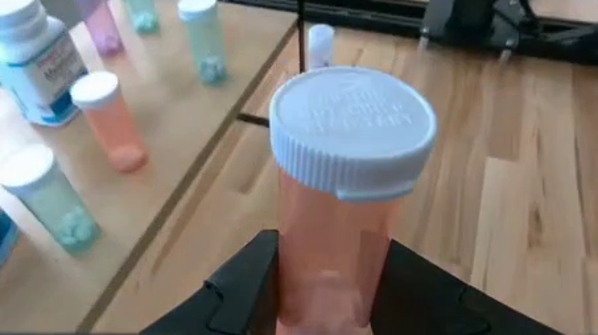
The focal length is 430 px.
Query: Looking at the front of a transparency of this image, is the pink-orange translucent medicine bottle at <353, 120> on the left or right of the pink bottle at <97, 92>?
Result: Right
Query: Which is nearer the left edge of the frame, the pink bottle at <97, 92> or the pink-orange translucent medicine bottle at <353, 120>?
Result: The pink bottle
